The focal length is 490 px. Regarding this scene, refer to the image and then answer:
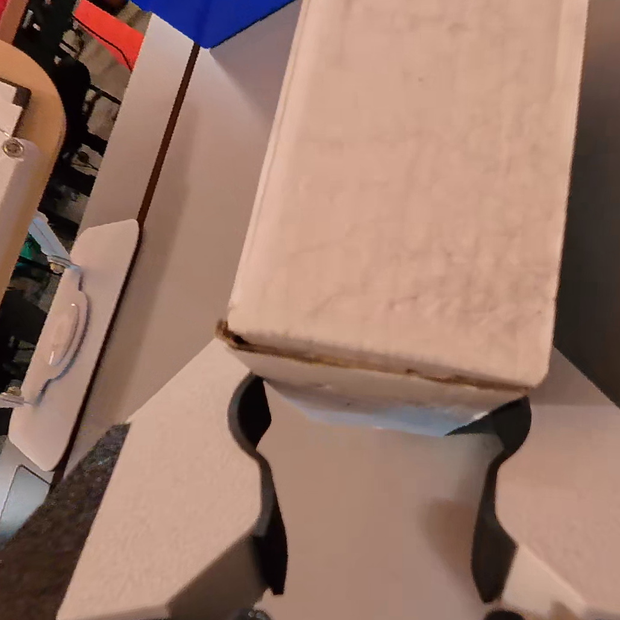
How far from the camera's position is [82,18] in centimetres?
324.2

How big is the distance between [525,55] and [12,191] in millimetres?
350

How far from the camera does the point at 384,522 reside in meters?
0.174

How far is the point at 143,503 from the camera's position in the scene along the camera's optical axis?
0.078 meters

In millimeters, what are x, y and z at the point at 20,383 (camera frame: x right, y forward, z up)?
(-1032, 1938, -287)

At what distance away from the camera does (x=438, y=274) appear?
7.7 cm

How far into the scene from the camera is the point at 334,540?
0.188 meters

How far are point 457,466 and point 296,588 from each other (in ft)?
0.297

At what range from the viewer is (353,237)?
8.1 centimetres

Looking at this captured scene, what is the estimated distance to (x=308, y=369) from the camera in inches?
3.35

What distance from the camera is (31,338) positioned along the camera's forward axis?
190.4cm

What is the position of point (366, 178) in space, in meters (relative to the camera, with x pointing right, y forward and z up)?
(0.010, 0.084, 0.022)

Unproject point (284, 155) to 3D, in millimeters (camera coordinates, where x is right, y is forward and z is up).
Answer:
(-3, 87, 25)

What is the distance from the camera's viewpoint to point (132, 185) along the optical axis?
1.672 ft
